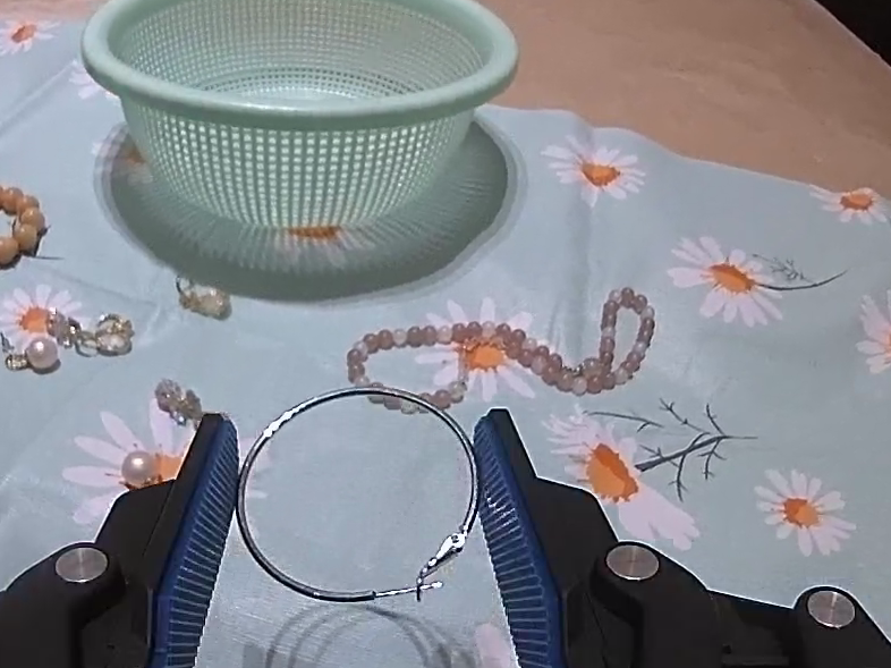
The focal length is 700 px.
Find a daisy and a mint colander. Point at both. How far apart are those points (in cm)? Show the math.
Daisy: at (733, 279), depth ≈ 29.4 cm
Mint colander: at (299, 65), depth ≈ 42.8 cm
Offset in the image plane ≈ 24.9 cm
Depth offset = 42.8 − 29.4 = 13.4 cm
Distance = √(offset in the image plane² + depth offset²) = √(24.9² + 13.4²) = 28.3 cm
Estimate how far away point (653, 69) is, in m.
0.51
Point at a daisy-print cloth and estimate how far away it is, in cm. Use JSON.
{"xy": [854, 407], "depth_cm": 23.1}
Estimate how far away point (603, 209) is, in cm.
33.5
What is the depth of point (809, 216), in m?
0.34
